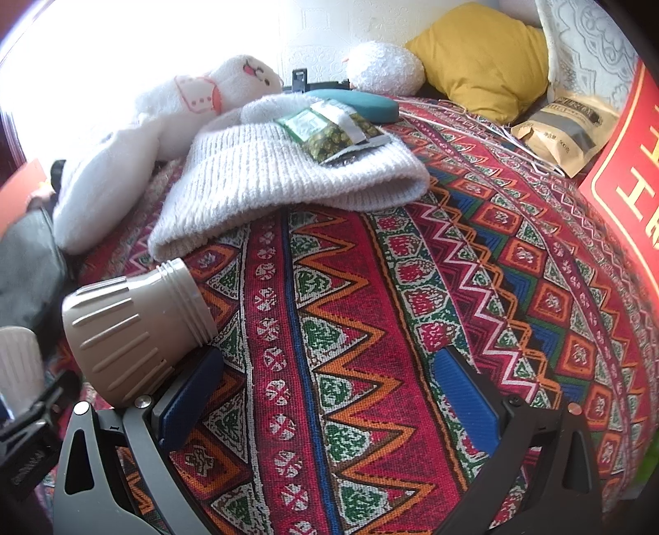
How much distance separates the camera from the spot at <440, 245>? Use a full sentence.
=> The camera sees the spot at <440, 245> at a depth of 152 millimeters.
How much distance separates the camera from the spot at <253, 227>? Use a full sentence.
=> The camera sees the spot at <253, 227> at a depth of 168 millimeters.
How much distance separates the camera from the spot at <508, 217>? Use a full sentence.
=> The camera sees the spot at <508, 217> at a depth of 169 millimeters.
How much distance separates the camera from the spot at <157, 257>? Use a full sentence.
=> The camera sees the spot at <157, 257> at a depth of 138 millimeters.
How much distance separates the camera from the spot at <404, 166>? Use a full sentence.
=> The camera sees the spot at <404, 166> at a depth of 140 millimeters.
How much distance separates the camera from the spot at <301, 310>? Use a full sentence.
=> The camera sees the spot at <301, 310> at a depth of 128 millimeters.
